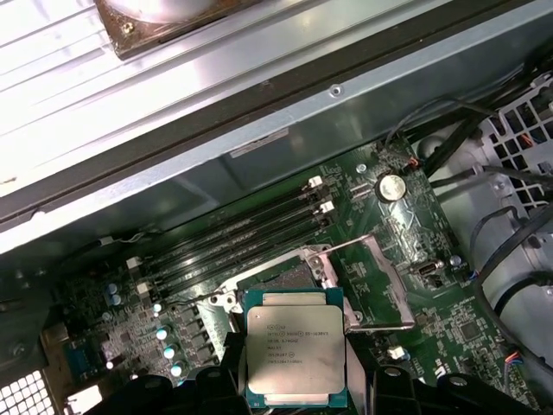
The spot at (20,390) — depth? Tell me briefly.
The camera is separated from the spot at (20,390) by 8.2 in.
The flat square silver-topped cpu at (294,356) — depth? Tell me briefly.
The camera is separated from the flat square silver-topped cpu at (294,356) by 5.7 in.
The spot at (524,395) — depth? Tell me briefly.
The camera is separated from the spot at (524,395) by 9.9 in.
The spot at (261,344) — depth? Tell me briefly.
The camera is separated from the spot at (261,344) by 5.7 in.
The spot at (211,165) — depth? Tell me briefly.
The camera is separated from the spot at (211,165) by 5.3 in.
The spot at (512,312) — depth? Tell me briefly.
The camera is separated from the spot at (512,312) by 10.6 in.
